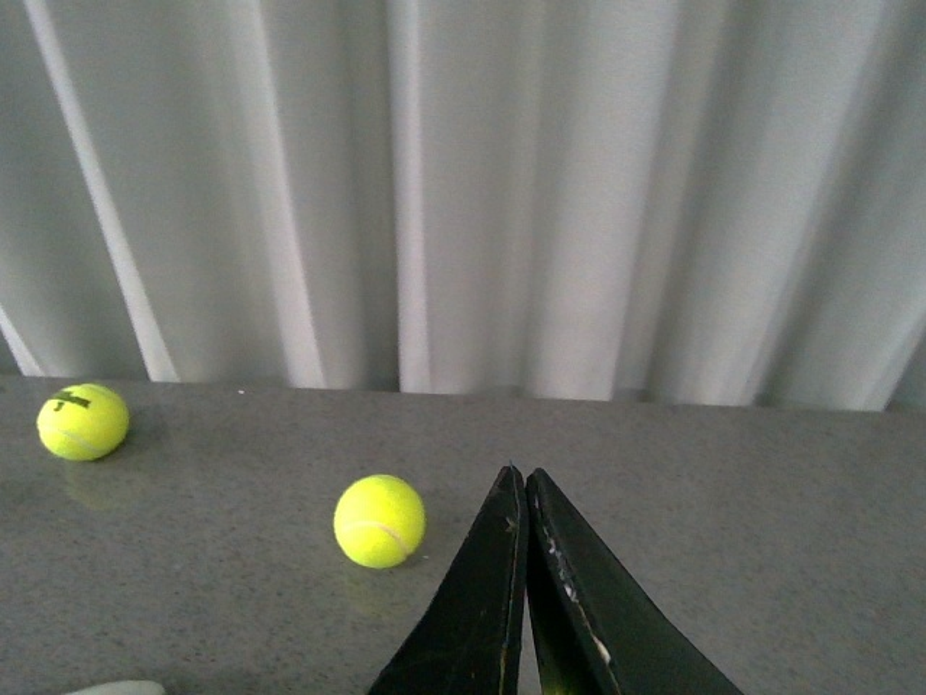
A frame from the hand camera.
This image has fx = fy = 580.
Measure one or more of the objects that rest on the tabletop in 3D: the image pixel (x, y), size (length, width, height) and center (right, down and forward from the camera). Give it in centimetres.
- yellow tennis ball: [379, 520], [6.4, 4.0, 6.5], [-6.0, 13.6, 42.0] cm

